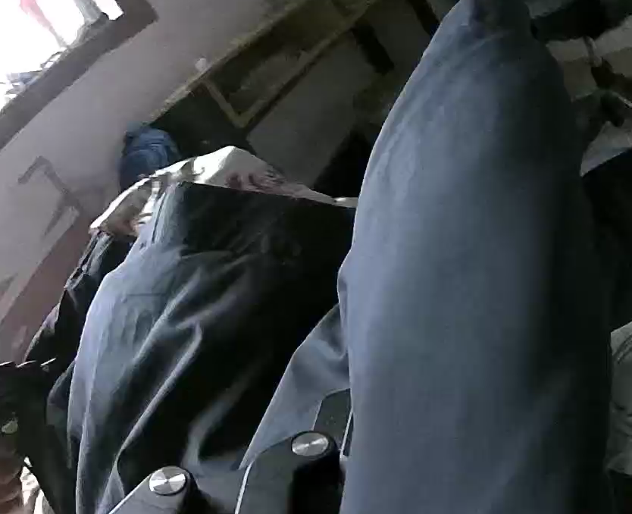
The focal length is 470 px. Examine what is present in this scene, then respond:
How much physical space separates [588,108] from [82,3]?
144.6 cm

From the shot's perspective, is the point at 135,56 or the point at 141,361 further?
the point at 135,56

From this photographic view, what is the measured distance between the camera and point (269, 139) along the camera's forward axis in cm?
151.5

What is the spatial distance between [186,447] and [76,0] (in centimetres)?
142.4

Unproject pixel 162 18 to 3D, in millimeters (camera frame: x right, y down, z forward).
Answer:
(-503, -699, 1233)

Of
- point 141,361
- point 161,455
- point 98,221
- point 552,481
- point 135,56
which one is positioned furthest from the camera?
point 135,56

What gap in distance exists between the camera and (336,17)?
1.209 metres

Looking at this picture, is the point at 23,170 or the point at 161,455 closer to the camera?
the point at 161,455

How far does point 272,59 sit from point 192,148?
307mm

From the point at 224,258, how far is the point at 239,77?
35.10 inches

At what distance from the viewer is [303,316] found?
7.72 inches

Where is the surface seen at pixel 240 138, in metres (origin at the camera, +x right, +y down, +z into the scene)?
(-0.167, -0.248, 0.968)

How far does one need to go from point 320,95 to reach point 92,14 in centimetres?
89.6

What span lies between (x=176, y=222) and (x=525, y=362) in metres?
0.201

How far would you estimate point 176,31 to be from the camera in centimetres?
126.6

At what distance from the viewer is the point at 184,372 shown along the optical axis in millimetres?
181

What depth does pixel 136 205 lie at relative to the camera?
739 mm

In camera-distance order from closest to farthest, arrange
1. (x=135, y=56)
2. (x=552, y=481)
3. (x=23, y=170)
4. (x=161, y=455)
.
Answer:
1. (x=552, y=481)
2. (x=161, y=455)
3. (x=23, y=170)
4. (x=135, y=56)

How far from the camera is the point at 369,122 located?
151.8 cm

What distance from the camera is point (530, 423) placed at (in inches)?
2.39

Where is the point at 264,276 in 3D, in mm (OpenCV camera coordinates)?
(-23, 8, 201)

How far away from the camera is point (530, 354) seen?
66 millimetres

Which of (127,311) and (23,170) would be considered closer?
(127,311)
